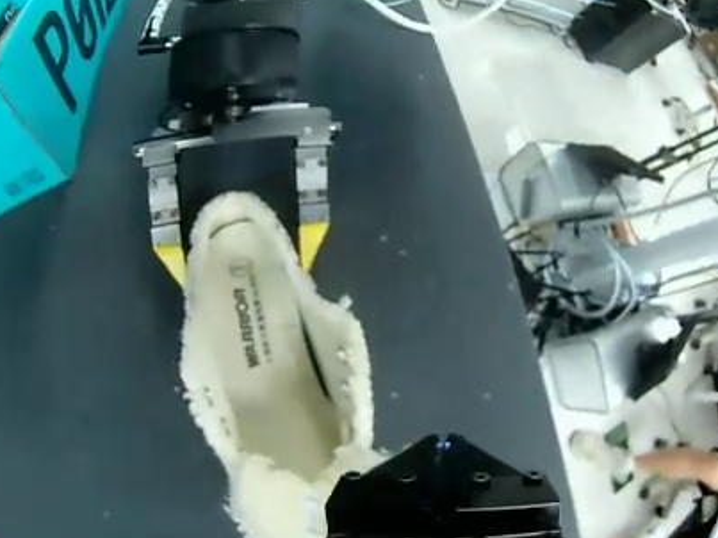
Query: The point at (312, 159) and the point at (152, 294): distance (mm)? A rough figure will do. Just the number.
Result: 150
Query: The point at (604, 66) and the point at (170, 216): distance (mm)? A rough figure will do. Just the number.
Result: 2558
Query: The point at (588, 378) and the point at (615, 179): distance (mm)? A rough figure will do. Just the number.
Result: 630
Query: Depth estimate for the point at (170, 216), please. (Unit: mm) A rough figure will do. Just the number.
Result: 219
